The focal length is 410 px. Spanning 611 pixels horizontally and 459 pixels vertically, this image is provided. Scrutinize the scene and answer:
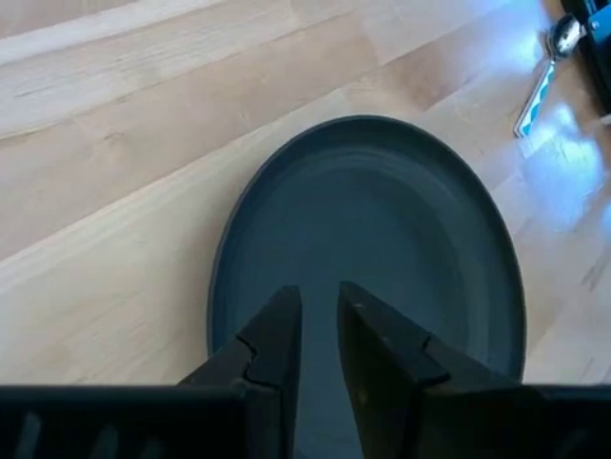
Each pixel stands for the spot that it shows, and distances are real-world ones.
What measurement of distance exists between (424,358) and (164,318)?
0.586 ft

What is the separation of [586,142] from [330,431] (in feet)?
1.441

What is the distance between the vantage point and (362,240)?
11.23 inches

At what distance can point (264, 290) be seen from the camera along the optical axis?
0.244 m

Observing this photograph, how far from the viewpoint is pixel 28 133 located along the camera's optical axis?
0.628 ft

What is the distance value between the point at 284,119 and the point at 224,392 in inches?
10.00

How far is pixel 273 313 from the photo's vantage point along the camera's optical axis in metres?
0.085

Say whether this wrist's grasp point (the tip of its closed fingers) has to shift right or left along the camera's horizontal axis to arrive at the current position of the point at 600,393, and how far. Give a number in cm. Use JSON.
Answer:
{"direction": "right", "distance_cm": 2.3}

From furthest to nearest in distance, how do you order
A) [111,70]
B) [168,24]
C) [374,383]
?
[168,24]
[111,70]
[374,383]

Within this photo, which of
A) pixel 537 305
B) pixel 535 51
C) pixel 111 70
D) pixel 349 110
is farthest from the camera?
pixel 535 51

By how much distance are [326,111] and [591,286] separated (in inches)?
13.96

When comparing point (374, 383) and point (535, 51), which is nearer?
point (374, 383)

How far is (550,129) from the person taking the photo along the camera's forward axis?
0.449 meters

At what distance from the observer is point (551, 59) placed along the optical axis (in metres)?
0.466

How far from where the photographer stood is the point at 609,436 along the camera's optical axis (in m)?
0.037

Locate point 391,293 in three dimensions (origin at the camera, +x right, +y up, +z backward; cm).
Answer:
(5.9, -4.5, -29.2)

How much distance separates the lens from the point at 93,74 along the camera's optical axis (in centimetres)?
21.1

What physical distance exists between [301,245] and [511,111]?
0.283 m

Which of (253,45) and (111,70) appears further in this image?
(253,45)

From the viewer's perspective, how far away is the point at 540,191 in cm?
42.4

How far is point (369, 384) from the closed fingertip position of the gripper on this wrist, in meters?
0.036

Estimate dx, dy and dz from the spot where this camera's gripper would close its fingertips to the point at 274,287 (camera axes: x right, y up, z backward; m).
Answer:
(-0.021, -0.015, -0.138)

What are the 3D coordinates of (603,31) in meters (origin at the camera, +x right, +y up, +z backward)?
(0.336, 0.224, -0.493)

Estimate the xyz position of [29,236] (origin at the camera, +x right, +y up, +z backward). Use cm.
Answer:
(-13.2, -0.3, -18.6)

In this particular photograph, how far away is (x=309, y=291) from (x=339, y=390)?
0.065 m

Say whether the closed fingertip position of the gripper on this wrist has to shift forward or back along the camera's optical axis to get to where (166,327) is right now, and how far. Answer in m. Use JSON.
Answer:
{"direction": "forward", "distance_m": 0.105}

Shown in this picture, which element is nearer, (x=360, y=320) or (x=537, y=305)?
(x=360, y=320)
